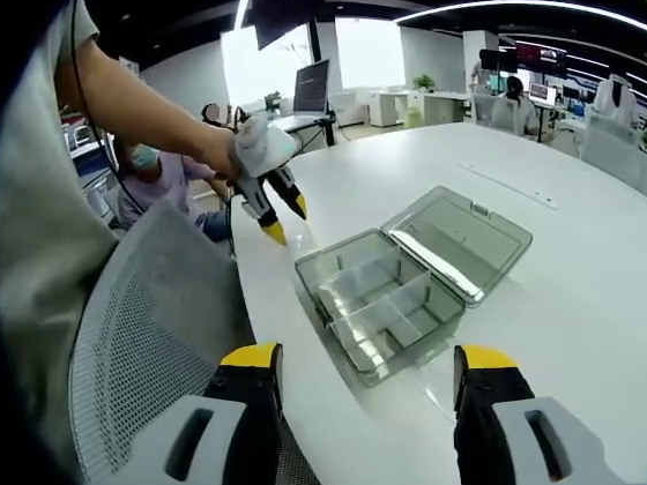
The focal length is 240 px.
Along the viewing direction, how far away is the spot at pixel (422, 60)? Answer in a sentence. -> The camera is separated from the spot at pixel (422, 60) by 376 cm.
depth of the spot at pixel (431, 69)
Answer in a sentence. -> Measured from the camera, the spot at pixel (431, 69) is 391 cm away.
How far away does the spot at pixel (313, 408) sit from the point where this was shot? Answer in a sentence. -> The spot at pixel (313, 408) appears at a camera distance of 19 cm.
the spot at pixel (355, 116) or the spot at pixel (535, 94) nearer to camera
Answer in a sentence. -> Of the spot at pixel (355, 116) and the spot at pixel (535, 94), nearest the camera position is the spot at pixel (535, 94).
